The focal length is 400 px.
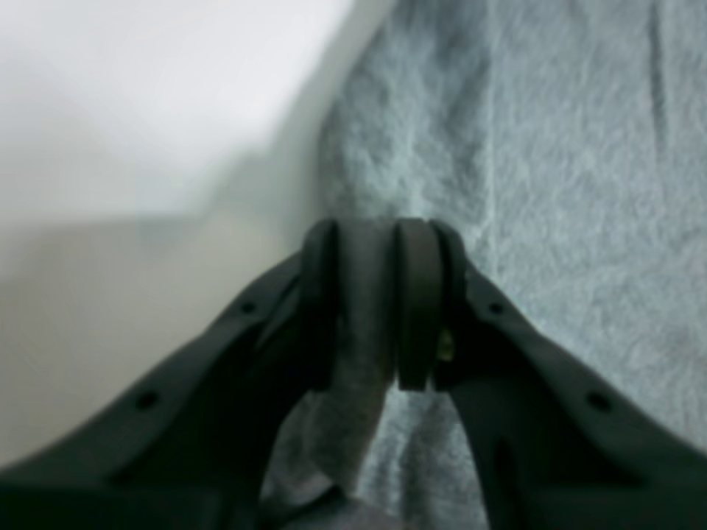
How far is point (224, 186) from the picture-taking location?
0.110 meters

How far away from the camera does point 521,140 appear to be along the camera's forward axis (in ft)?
0.487

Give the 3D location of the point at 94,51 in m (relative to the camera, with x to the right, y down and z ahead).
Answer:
(-0.061, -0.050, 0.098)

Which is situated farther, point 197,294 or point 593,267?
point 593,267

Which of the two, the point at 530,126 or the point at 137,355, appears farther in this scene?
the point at 530,126

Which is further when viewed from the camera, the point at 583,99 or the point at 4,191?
the point at 583,99

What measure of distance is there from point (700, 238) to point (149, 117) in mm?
253

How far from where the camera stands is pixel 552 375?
64 mm

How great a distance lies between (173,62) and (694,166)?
0.241 meters

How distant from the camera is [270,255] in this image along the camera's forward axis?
0.379 ft

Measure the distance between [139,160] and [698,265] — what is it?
0.836 ft

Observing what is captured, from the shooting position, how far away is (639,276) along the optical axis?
0.178 m

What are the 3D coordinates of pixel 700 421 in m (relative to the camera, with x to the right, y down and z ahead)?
(0.184, 0.083, 0.197)

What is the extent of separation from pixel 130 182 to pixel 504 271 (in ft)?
0.396

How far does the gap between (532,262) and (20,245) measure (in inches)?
6.08

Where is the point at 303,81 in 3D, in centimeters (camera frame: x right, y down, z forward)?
(-1.4, -5.4, 11.8)

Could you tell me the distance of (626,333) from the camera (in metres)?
0.175

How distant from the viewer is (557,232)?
156mm

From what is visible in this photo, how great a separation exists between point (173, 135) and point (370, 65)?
6.0 cm

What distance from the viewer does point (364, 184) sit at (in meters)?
0.116

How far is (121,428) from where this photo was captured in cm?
5.8
